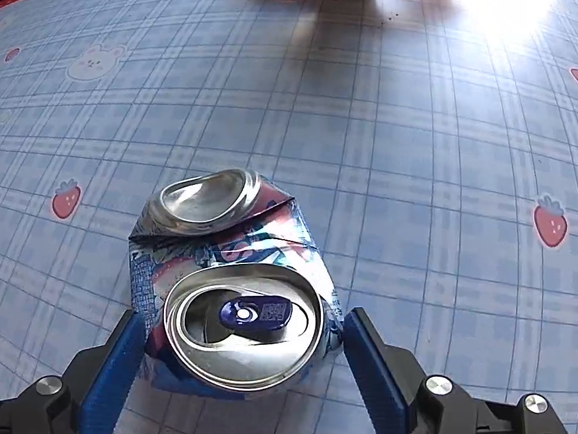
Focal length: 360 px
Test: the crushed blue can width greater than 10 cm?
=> No
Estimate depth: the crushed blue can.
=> Around 11.2 cm.
